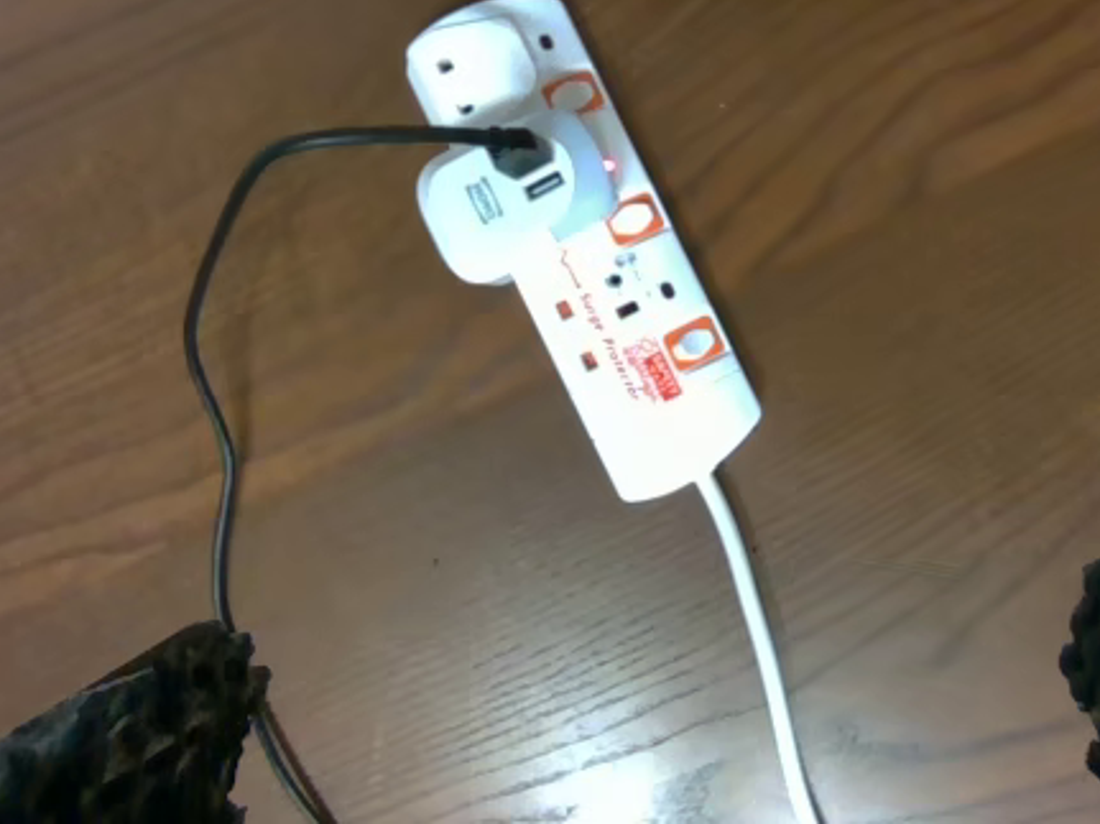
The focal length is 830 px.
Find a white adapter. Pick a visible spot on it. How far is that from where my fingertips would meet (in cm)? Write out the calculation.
Where the fingertips would meet: pixel (623, 664), depth: about 9.5 cm
White adapter: pixel (557, 225), depth: about 29.1 cm
Forward = object depth - fingertip depth = 29.1 - 9.5 = 19.6 cm
Right of the fingertips: about -2.4 cm
Down from the fingertips: about -8.2 cm
Total distance = sqrt(forward^2 + right^2 + down^2) = sqrt(19.6^2 + (-2.4)^2 + (-8.2)^2) = 21.4 cm
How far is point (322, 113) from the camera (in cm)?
35.7
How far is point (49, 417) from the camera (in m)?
0.37
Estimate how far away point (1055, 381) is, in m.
0.33
